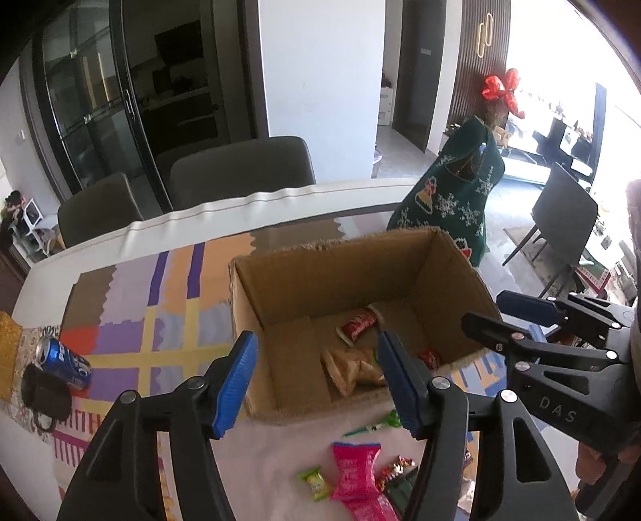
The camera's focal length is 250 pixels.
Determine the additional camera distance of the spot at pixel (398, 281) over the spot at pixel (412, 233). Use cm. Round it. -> approximately 7 centimeters
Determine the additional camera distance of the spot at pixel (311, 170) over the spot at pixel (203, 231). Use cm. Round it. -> approximately 10 centimeters
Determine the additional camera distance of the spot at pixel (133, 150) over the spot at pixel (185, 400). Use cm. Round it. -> approximately 97 centimeters
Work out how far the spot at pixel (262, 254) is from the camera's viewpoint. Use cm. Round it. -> approximately 23 centimeters
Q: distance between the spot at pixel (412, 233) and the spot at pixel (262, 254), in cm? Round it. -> approximately 16 centimeters
